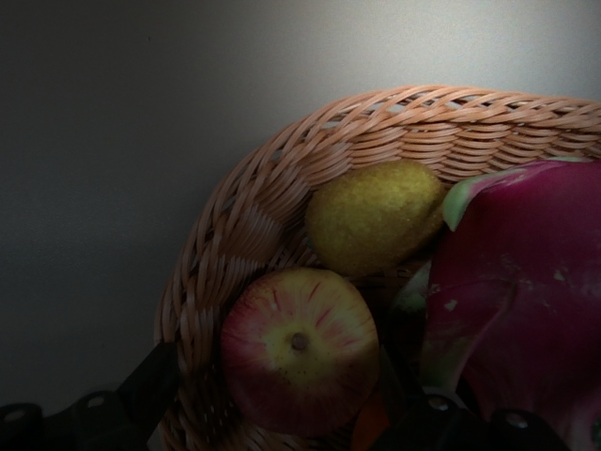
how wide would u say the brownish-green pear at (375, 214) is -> 66 mm
